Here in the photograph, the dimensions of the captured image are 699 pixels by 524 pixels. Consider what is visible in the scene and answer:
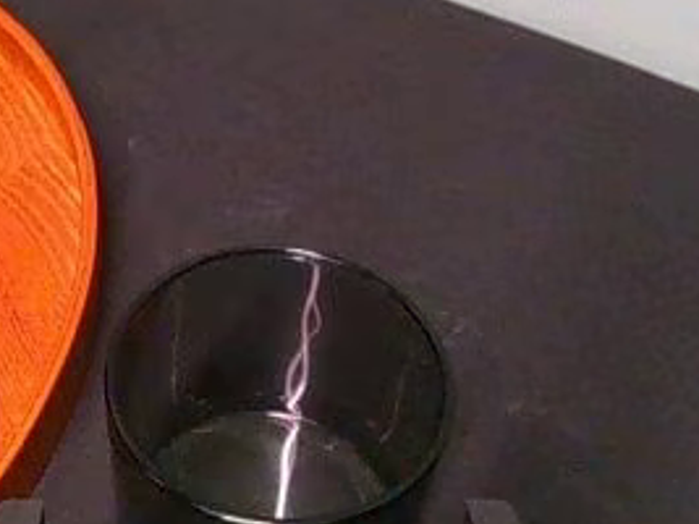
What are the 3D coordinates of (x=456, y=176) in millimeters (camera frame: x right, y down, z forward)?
(33, -27, 335)

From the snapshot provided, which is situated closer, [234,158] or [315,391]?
[315,391]

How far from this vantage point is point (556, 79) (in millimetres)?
376

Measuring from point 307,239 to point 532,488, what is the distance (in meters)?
0.10

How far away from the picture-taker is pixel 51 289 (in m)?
0.28

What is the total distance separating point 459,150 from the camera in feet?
1.13

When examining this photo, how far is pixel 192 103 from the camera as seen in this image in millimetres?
348

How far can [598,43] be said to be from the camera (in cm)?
39.4

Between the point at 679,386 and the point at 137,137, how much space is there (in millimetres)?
178

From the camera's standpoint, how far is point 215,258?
21.8cm

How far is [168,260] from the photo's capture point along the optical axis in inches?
11.64

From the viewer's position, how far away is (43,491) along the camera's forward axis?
0.24 m

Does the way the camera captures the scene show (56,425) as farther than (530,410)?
No

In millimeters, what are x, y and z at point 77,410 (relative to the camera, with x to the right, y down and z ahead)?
(-69, 38, 257)

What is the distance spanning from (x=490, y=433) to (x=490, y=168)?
0.10 metres

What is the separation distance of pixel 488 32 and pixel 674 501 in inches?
7.80

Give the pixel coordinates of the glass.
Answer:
(278, 457)

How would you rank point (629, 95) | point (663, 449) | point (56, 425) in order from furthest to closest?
point (629, 95) > point (663, 449) > point (56, 425)
